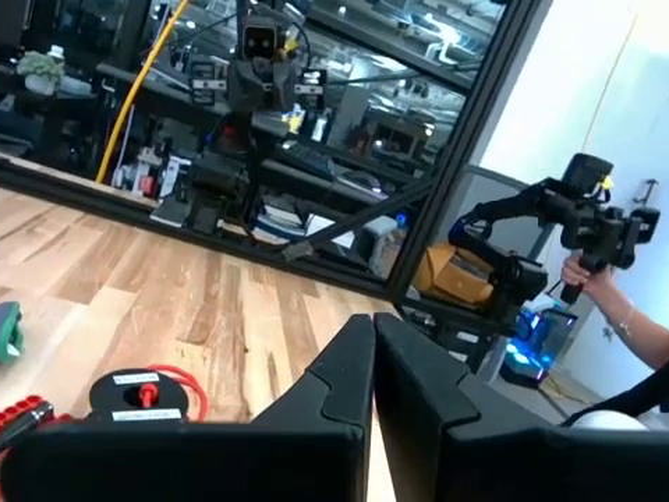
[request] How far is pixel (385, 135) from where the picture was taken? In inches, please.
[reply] 137.2
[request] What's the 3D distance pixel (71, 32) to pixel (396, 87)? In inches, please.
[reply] 88.0
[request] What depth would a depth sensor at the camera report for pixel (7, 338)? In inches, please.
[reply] 12.8
